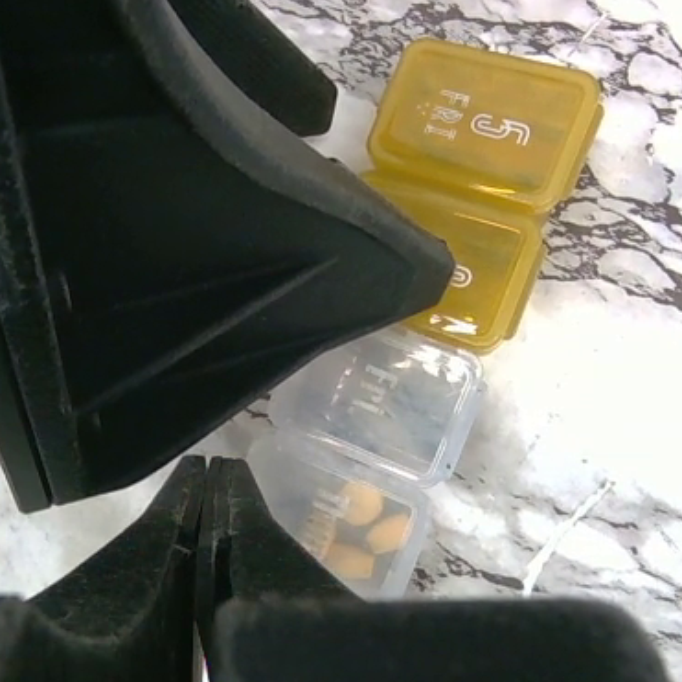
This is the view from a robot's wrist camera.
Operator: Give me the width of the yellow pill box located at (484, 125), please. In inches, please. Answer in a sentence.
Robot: To grasp the yellow pill box located at (484, 125), the gripper must open about 1 in.
